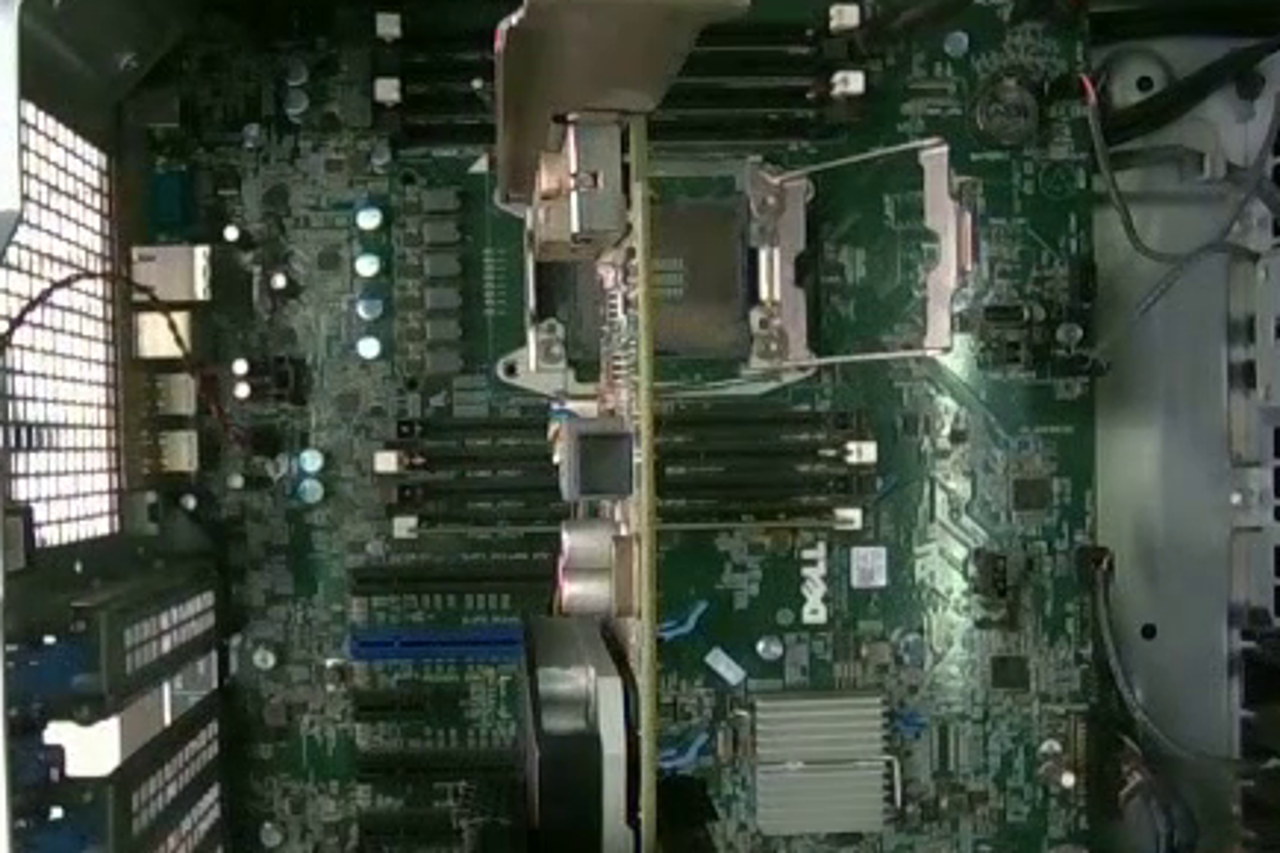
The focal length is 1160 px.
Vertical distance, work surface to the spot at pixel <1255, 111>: 0cm.
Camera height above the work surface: 40cm.
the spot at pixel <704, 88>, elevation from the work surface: 2cm.
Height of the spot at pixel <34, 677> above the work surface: 14cm.
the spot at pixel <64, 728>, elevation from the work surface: 13cm.
